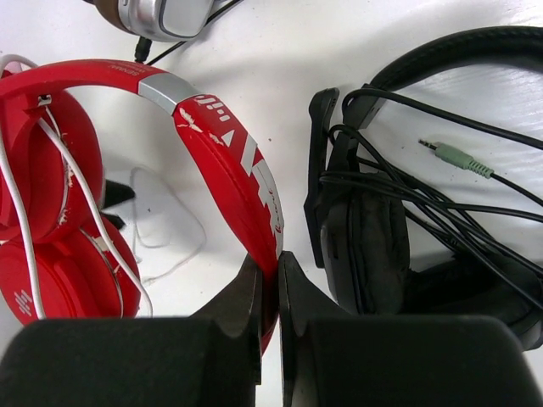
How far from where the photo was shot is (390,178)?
0.178m

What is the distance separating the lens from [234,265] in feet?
1.074

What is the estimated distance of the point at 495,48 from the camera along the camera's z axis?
148 mm

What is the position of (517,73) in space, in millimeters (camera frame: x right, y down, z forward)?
(125, -70, 172)

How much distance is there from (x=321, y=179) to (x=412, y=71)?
0.237 feet

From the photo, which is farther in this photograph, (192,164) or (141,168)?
(141,168)

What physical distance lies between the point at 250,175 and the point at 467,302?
136 millimetres

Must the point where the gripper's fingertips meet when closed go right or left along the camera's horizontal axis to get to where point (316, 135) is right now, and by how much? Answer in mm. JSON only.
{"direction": "right", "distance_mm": 25}

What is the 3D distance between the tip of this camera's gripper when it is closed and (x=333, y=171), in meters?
0.066

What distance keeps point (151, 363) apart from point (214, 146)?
83mm

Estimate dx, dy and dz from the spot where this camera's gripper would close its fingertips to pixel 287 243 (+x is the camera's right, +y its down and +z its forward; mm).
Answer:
(11, 9, 137)

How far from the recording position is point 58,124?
0.150 meters

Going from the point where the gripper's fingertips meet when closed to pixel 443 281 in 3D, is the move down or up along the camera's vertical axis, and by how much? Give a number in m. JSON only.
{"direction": "down", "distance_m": 0.024}

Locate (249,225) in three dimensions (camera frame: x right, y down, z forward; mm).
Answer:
(-9, 6, 113)

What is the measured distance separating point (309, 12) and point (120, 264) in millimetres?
196

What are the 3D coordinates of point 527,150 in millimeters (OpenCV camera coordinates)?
(138, -32, 182)

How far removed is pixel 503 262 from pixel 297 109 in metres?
0.161

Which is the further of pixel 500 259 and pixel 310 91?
pixel 310 91

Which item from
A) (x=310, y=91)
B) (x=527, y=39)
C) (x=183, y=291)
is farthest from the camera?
(x=183, y=291)

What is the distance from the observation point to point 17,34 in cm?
35.6

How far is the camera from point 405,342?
3.2 centimetres

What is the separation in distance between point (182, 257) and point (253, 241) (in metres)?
0.266

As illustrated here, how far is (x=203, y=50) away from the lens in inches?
10.09

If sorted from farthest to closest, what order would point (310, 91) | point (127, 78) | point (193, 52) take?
point (193, 52) → point (310, 91) → point (127, 78)

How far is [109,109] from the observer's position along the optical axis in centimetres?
33.0

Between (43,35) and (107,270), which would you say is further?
(43,35)

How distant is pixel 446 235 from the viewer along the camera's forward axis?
214 mm
